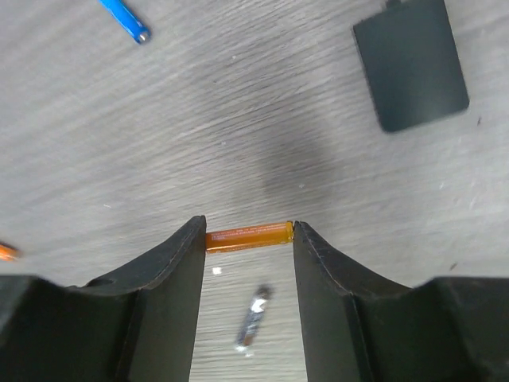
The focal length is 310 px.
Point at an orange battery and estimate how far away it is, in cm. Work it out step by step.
Location: (237, 239)
Opposite edges: (248, 226), (251, 248)
Span in pixels = √((251 - 248)² + (248 - 226)²) = 22 px
Physical span ≈ 1.0 cm
Depth = focal length · physical span / span in pixels = 310 · 1.0 / 22 = 14.1 cm
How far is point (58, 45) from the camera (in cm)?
21.5
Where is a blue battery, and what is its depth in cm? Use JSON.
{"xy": [121, 12], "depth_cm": 18.4}
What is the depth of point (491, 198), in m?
0.146
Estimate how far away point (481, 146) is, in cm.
14.3
